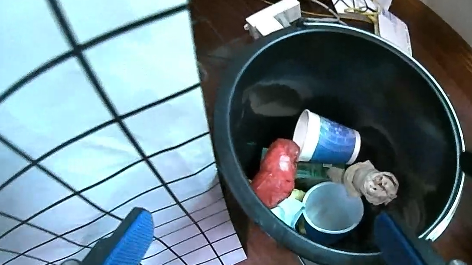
Query: the blue paper cup seen at (325, 141) broader than 8 centimetres
True or false?
Result: false
Query: How long is the blue paper cup seen at (325, 141) in actual size, in cm? No need to be exact.
Result: 10 centimetres
Query: Which lies at a shorter distance from the camera: the blue paper cup seen at (325, 141) or the white grid cloth?
Result: the white grid cloth
Query: How far is the black round bin from me, looking through this camera, in cm? No need to be exact.
Result: 31 centimetres
